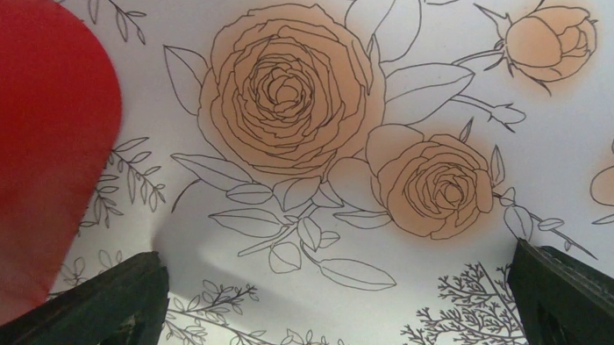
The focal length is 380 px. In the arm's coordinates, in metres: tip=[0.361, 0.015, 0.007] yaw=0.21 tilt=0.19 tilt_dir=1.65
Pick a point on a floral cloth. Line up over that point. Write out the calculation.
Floral cloth: at (339, 292)
Where the gripper would land: (346, 268)
Gap right in the picture ≈ -0.003 m
Gap up in the picture ≈ -0.008 m
Picture right, in the arm's axes = (cos(yaw), sin(yaw)) = (cos(0.21), sin(0.21)) = (0.978, 0.208)
Picture up, in the arm's axes = (-sin(yaw), cos(yaw)) = (-0.208, 0.978)
Move = gap right × picture right + gap up × picture up = -0.003 × (0.978, 0.208) + (-0.008) × (-0.208, 0.978) = (-0.001, -0.008) m
Goal = tip + move = (0.361, 0.015) + (-0.001, -0.008) = (0.360, 0.007) m
Length of the move = √((-0.001)² + (-0.008)²) = 0.008 m
Lined up to begin with (within 0.02 m)? 0.008 < 0.02, so yes
